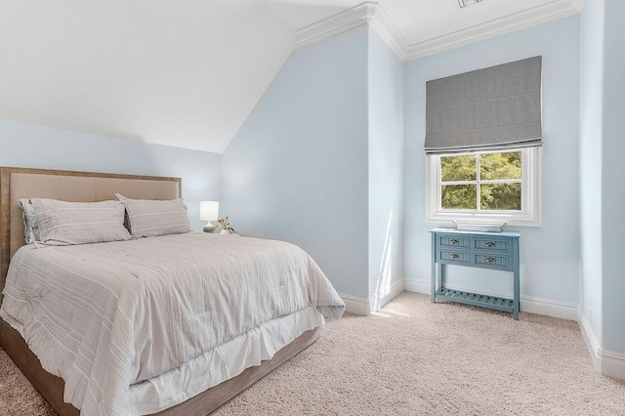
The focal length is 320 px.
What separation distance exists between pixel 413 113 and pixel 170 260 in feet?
9.64

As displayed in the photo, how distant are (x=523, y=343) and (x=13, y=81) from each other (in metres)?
4.16

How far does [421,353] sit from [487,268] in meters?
1.19

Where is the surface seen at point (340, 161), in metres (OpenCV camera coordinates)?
(0.26, -0.44, 3.00)

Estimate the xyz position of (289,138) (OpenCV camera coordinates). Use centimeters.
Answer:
(-24, -74, 338)

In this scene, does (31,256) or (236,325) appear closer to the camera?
(236,325)

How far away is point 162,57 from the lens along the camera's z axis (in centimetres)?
279

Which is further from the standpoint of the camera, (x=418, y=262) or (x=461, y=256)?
(x=418, y=262)

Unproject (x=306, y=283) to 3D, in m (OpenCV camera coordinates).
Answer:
(-0.04, 0.51, 2.15)

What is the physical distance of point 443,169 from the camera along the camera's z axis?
345cm

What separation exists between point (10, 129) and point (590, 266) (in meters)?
4.42

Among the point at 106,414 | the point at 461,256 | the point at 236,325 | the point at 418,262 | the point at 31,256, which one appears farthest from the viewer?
the point at 418,262

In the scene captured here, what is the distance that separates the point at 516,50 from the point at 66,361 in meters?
3.97

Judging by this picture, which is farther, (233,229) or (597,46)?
(233,229)

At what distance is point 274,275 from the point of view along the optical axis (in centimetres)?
192

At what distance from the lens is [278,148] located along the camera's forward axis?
11.4 ft

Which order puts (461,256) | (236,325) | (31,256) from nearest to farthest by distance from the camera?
(236,325), (31,256), (461,256)

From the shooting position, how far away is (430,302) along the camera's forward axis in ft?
10.5

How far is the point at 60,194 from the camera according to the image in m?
2.63

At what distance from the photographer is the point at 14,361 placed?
2.00m

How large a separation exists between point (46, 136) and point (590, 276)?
14.2ft

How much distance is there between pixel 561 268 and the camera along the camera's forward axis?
2787 millimetres

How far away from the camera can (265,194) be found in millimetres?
3602
